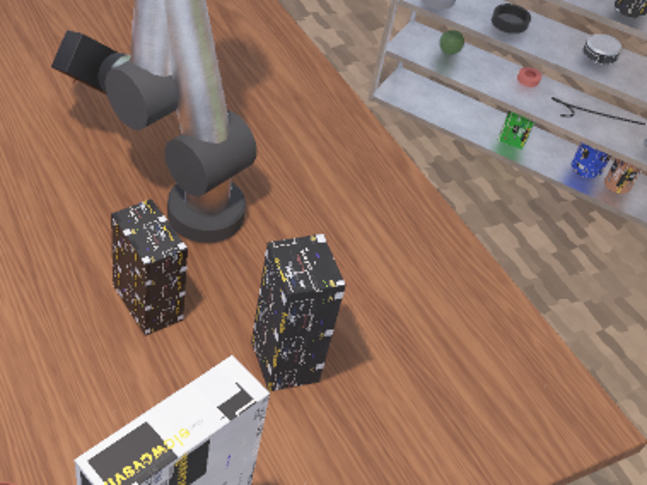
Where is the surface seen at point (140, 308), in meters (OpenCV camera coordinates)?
(-0.239, 0.086, 1.196)

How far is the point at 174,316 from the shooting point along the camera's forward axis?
48.60 inches

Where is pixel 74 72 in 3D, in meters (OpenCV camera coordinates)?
(-0.349, -0.239, 1.279)

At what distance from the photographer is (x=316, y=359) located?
3.857 ft

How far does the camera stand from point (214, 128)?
124.1cm

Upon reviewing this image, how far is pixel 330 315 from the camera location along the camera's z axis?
110.9cm

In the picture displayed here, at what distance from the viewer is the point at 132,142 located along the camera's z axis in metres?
1.47

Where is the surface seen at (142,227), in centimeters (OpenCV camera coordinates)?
(-22.8, -1.8, 115.5)

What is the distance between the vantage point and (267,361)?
1.18 meters

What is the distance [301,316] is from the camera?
1.09 m

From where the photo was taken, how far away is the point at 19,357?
1170 millimetres

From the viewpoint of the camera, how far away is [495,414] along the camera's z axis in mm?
1234
